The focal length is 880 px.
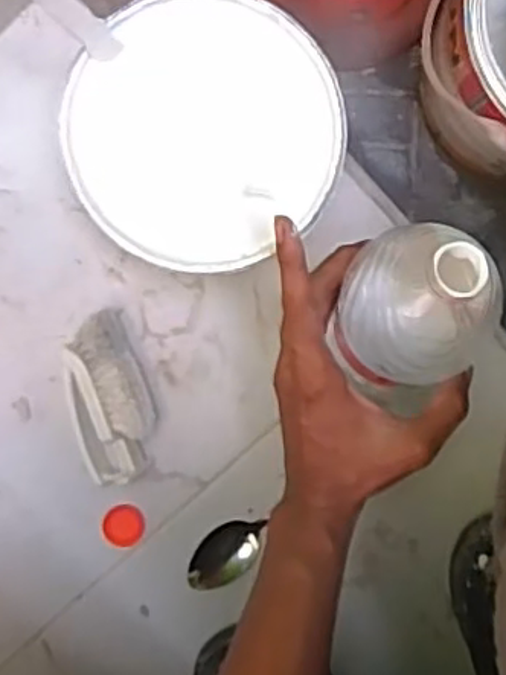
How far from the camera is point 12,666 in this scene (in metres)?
0.708

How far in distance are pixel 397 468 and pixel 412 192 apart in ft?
0.951

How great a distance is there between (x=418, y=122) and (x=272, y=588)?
1.341ft

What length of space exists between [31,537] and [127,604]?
8.9 cm

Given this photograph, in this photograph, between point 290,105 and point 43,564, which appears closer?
point 290,105

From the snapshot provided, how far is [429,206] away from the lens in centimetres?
71.3

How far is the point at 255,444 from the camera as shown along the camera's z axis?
684mm

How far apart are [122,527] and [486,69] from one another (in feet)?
1.414

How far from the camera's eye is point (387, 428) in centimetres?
49.9

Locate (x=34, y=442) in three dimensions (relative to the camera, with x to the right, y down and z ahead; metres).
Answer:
(-0.164, 0.077, 0.695)

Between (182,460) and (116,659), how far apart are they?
16.2cm

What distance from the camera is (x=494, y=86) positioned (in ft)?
1.608

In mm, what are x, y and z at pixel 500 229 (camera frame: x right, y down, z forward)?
(206, -91, 710)

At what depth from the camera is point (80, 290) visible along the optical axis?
67.9 centimetres

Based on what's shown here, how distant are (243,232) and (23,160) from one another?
232 mm

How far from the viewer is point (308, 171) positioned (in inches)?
20.45

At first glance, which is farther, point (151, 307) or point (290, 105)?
point (151, 307)

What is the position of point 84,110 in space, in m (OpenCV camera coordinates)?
(-0.098, -0.135, 0.519)

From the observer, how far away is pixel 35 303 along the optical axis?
27.03 inches

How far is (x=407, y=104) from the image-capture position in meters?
0.715

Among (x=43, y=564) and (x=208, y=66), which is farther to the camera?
(x=43, y=564)
